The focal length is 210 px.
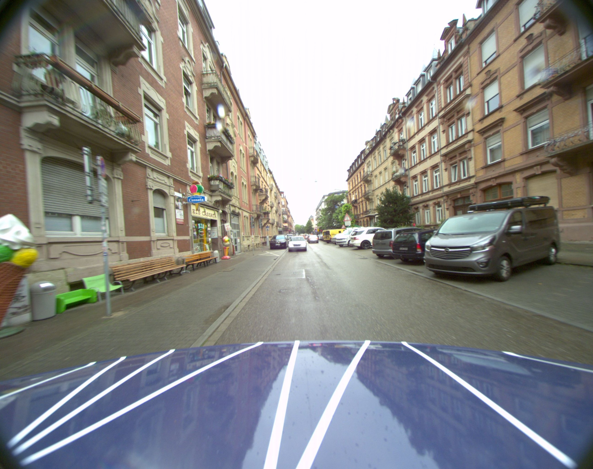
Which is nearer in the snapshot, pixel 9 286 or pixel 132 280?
pixel 9 286

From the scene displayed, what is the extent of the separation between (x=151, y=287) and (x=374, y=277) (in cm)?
793

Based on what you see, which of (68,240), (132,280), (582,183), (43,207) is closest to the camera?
(43,207)

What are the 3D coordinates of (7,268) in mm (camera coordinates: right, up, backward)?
(-4754, -518, -3414)

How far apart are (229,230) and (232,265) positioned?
349cm

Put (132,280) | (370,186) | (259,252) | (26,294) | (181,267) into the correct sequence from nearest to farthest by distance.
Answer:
(26,294) → (132,280) → (181,267) → (259,252) → (370,186)

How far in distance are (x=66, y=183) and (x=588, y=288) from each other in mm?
13071

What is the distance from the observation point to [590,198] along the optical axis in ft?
33.4

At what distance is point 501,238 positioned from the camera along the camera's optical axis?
551 centimetres

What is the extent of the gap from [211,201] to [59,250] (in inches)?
360

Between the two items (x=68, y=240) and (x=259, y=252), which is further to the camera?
(x=259, y=252)

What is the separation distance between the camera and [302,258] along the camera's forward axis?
574 inches

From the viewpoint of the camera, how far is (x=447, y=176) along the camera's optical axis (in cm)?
1963

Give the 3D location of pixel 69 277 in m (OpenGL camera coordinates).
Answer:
(-5.57, -0.98, -5.08)

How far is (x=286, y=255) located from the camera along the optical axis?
54.8ft

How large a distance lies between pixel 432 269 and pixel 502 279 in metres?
1.54

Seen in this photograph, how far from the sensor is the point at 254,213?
2530 cm

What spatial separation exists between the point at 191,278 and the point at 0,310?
17.5 ft

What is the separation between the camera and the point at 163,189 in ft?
29.5

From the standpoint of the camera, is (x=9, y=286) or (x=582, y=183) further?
(x=582, y=183)

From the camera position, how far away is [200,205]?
10425mm

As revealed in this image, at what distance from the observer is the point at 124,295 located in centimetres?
608

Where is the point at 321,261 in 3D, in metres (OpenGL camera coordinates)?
(1.41, -1.50, -12.61)
